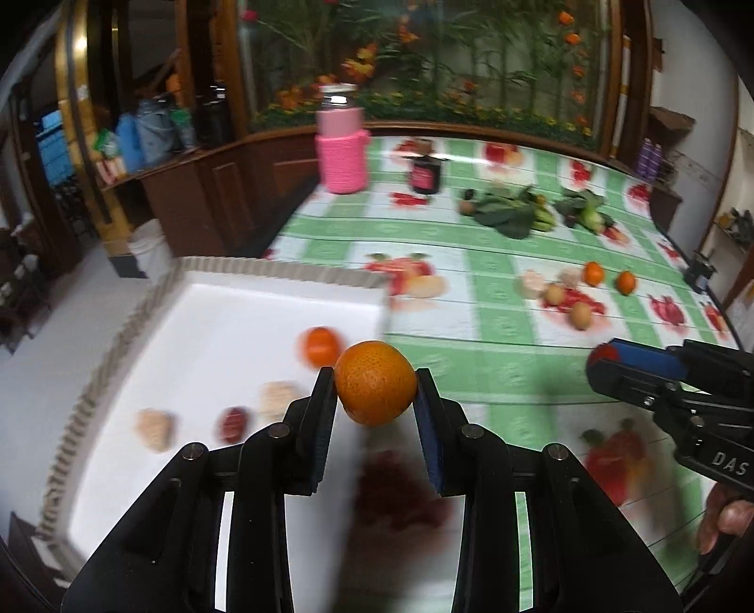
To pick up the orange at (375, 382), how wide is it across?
30mm

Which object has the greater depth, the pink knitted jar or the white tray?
The pink knitted jar

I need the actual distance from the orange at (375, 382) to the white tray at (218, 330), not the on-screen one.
197mm

